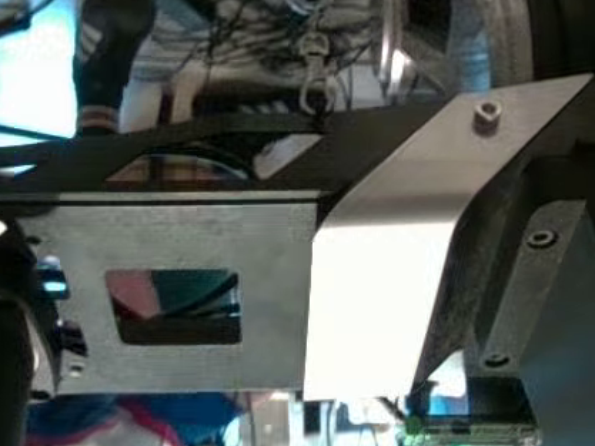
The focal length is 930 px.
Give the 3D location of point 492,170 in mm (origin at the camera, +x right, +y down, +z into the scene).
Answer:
(69, -19, 338)

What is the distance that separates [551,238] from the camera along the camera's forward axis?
35.5 cm

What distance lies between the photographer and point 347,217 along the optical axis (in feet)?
1.083

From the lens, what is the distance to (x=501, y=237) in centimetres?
36.3

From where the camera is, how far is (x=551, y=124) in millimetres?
352

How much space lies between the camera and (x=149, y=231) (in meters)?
0.339

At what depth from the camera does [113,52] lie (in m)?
1.471

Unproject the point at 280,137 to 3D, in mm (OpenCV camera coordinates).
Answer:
(-8, -32, 346)

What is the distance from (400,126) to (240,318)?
0.118 metres

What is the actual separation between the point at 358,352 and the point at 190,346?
2.89 inches

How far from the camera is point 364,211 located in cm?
33.0

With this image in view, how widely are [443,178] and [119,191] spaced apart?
0.383ft

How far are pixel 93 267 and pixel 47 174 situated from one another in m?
0.043

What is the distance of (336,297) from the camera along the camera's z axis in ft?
1.188

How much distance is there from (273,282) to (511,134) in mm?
107

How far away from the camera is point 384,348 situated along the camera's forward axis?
39.4 cm

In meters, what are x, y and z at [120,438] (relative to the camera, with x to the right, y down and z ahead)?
(-0.326, 0.387, 1.635)
